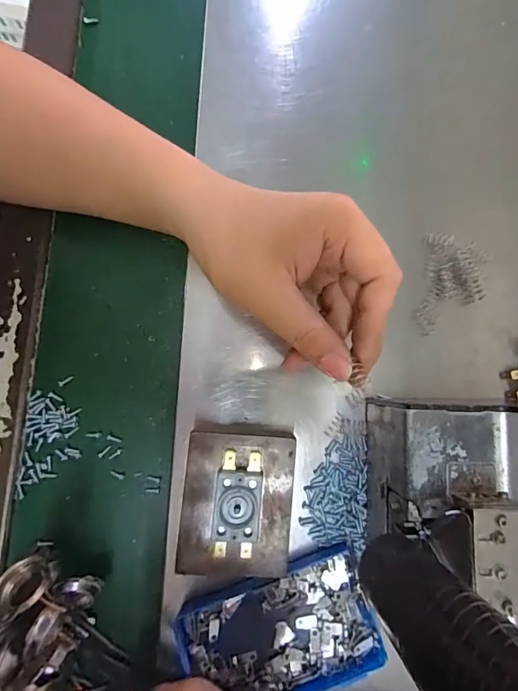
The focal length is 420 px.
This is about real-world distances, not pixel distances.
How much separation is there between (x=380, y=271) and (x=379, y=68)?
1.14 meters

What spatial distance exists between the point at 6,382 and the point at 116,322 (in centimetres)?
8.1

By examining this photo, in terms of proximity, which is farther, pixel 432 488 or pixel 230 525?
pixel 230 525

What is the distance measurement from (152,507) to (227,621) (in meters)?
0.08

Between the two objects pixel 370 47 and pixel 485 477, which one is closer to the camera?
pixel 485 477

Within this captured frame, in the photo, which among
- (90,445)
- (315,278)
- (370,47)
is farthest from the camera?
(370,47)

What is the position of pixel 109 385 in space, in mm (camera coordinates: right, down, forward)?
(-104, 27, 314)

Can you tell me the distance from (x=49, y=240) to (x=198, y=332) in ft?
0.44

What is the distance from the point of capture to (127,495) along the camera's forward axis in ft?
1.01

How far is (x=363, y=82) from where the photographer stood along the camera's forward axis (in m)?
1.15

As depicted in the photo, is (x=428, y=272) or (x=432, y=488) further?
(x=428, y=272)

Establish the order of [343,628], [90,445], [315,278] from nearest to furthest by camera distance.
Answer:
[315,278] < [343,628] < [90,445]

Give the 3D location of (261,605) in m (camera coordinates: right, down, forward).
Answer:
(0.003, 0.159, 0.276)

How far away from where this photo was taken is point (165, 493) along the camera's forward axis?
0.996 ft

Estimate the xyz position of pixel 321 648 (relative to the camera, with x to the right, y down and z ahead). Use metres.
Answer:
(0.040, 0.185, 0.273)

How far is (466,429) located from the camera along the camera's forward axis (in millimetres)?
214

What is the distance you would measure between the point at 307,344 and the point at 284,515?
11.4 centimetres

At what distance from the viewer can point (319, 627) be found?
27.6 cm

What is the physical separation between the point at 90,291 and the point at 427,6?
1.04 metres

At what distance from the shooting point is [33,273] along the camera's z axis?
0.32m

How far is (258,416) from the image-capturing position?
289 millimetres

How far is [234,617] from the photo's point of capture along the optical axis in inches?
10.83

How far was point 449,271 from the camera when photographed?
11.61 inches
